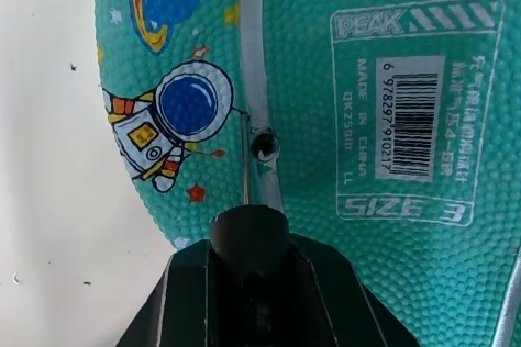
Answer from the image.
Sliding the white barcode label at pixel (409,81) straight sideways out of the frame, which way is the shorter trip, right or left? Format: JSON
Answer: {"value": "right"}
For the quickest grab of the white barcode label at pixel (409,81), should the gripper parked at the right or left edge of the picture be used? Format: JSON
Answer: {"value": "right"}
